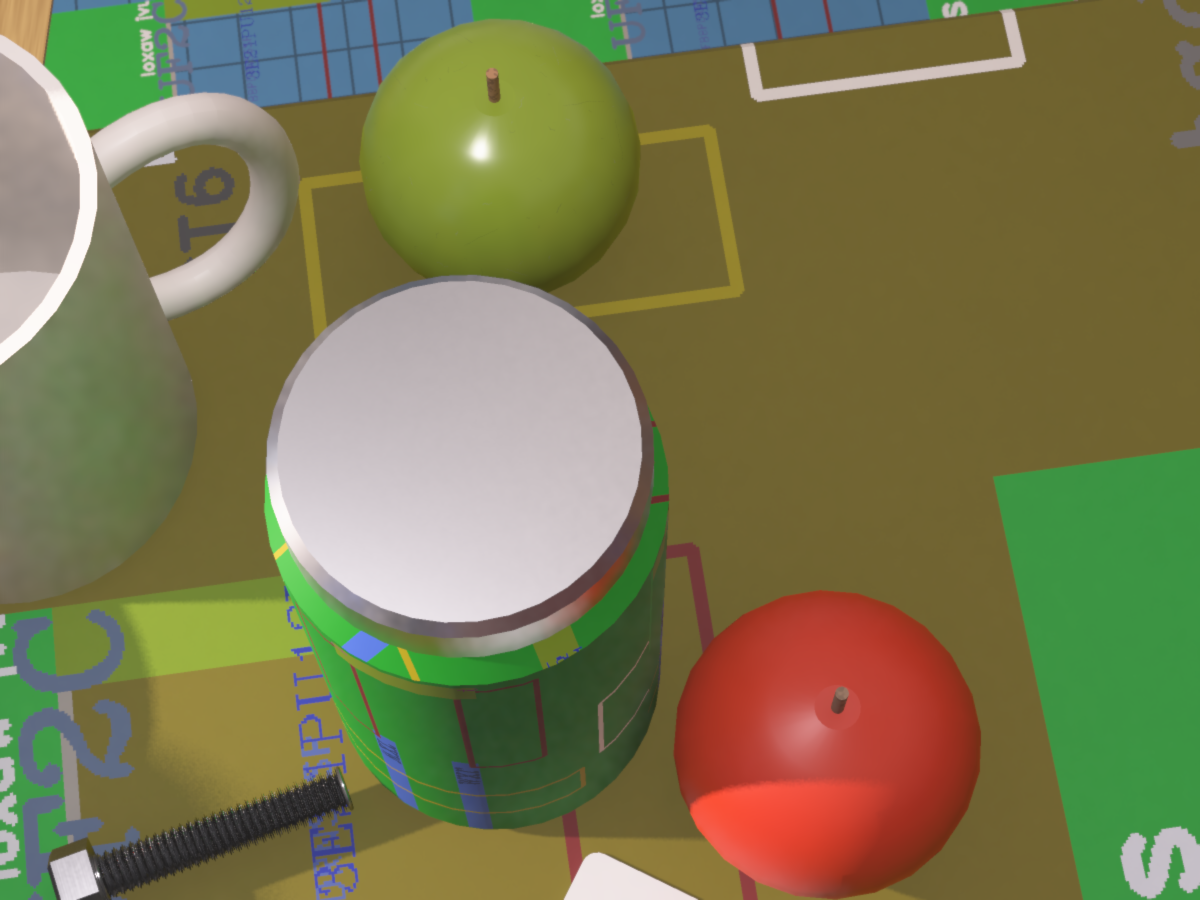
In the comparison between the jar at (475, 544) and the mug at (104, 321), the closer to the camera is the jar.
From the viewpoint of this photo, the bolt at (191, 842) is 0.505 m away.
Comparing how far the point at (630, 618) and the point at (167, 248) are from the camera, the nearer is the point at (630, 618).
